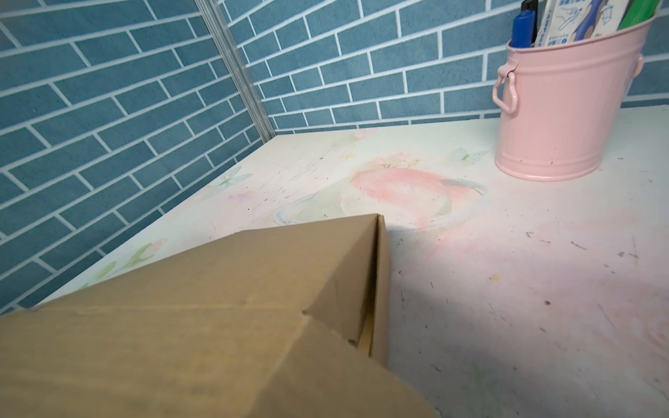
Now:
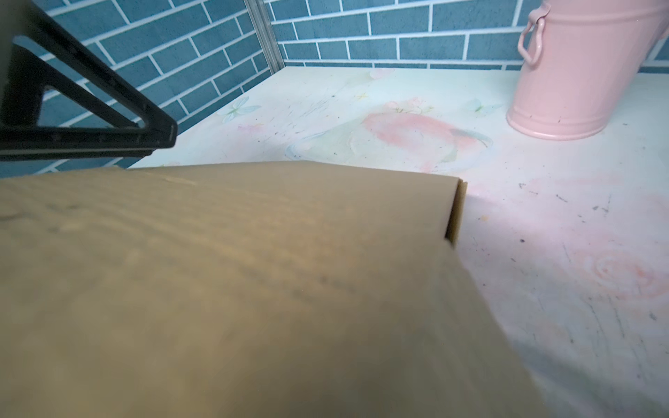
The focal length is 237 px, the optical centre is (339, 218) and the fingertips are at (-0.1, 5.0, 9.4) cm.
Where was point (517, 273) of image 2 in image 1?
[553, 349]
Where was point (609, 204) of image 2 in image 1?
[636, 248]
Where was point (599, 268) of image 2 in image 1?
[654, 334]
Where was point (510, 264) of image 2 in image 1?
[541, 337]
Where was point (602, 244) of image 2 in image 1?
[646, 300]
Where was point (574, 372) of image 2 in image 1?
out of view
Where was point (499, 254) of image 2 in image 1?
[524, 323]
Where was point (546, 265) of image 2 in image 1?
[586, 334]
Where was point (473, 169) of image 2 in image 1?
[472, 220]
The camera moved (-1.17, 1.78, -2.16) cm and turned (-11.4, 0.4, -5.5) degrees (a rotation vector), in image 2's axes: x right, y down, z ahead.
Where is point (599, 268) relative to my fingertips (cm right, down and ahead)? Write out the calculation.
In image 1: (654, 334)
Lens distortion: small
Corrected for the turn = (654, 334) rotated by (11.4, -0.4, 5.5) degrees = (615, 305)
Parallax in y = 305 − 268 = 37 px
Pixels from centre = 305 − 218 = 87 px
Depth = (focal length × move down − pixels from centre × move ahead) ÷ parallax = (237 × 1.78 − 87 × (-2.16)) ÷ 37 = (421.86 − (-187.92)) ÷ 37 = 609.78 ÷ 37 = 16.5 cm
Right of the camera ≈ 18.2 cm
Down from the camera ≈ 3.2 cm
From the fingertips = (right, down, depth) − fingertips = (18.2, 3.2, 16.5) − (-0.1, 5.0, 9.4) = (18.3, -1.8, 7.1) cm
Between the fingers? no
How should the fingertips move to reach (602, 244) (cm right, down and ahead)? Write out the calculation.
In image 1: (646, 300)
Lens distortion: small
Corrected for the turn = (646, 300) rotated by (11.4, -0.4, 5.5) degrees = (618, 276)
Parallax in y = 276 − 244 = 32 px
Pixels from centre = 276 − 218 = 58 px
Depth = (focal length × move down − pixels from centre × move ahead) ÷ parallax = (237 × 1.78 − 58 × (-2.16)) ÷ 32 = (421.86 − (-125.28)) ÷ 32 = 547.14 ÷ 32 = 17.1 cm
Right of the camera ≈ 19.1 cm
Down from the camera ≈ 1.7 cm
From the fingertips = (right, down, depth) − fingertips = (19.1, 1.7, 17.1) − (-0.1, 5.0, 9.4) = (19.2, -3.3, 7.7) cm
Between the fingers? no
